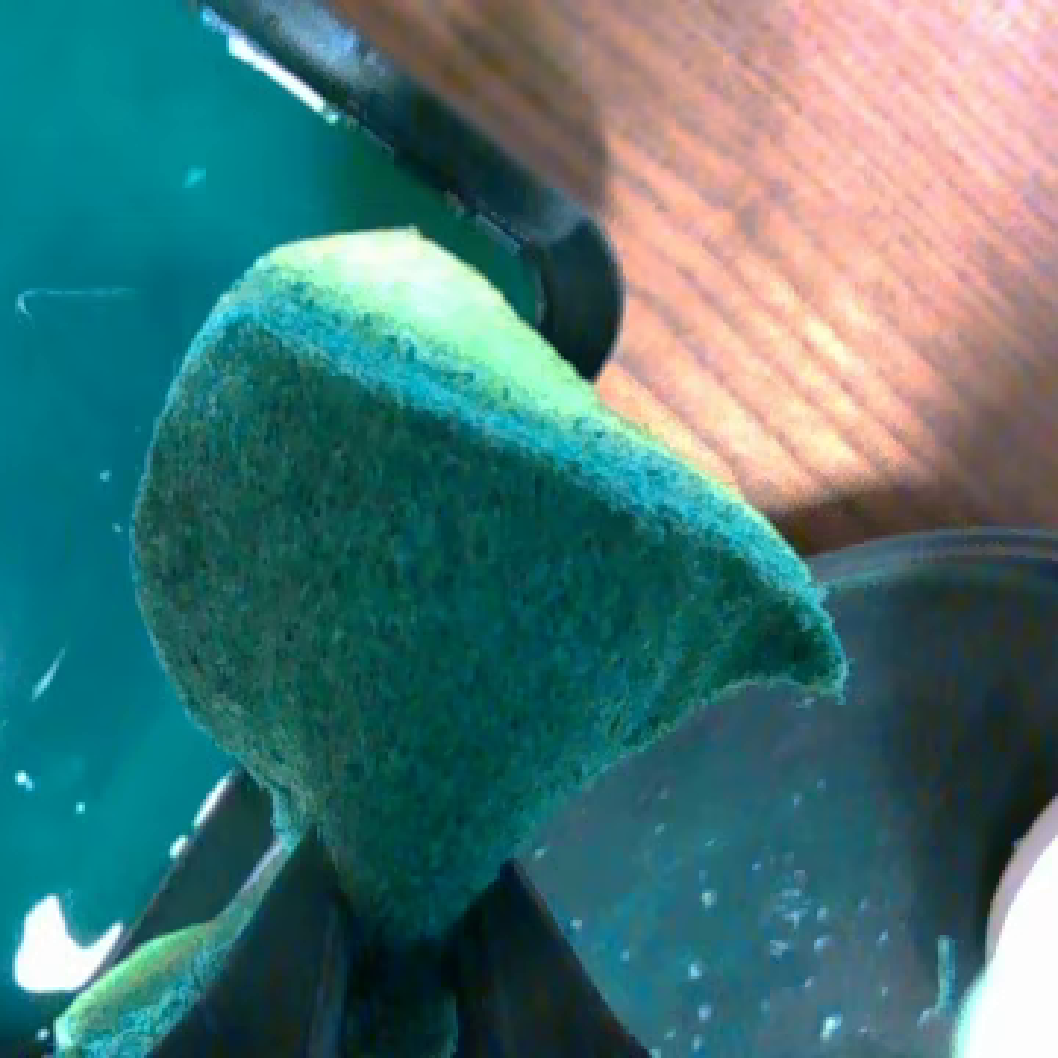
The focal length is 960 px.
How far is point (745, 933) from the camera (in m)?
0.305
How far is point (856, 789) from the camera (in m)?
0.302
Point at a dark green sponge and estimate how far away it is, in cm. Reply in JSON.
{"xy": [462, 589], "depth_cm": 7.4}
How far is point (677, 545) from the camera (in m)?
0.073
